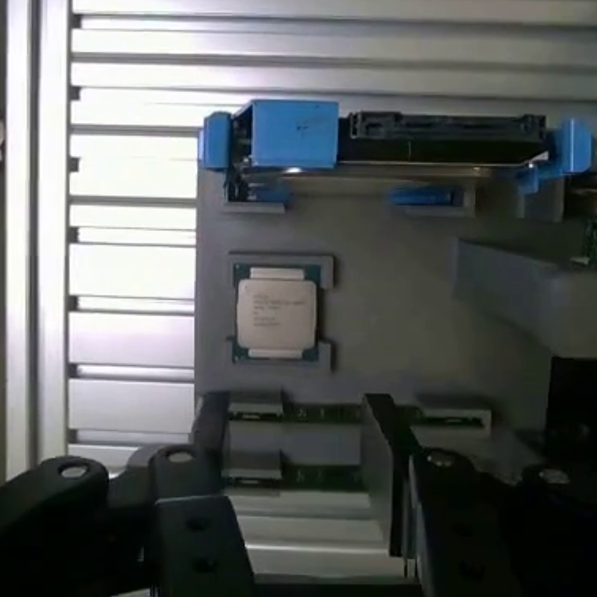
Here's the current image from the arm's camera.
Would the small square silver-topped cpu located at column 278, row 310 make it through a 60 mm-wide passage?
a) Yes b) No
Answer: a
what depth is the small square silver-topped cpu located at column 278, row 310 at
a) 893 mm b) 334 mm c) 546 mm d) 205 mm
Answer: b
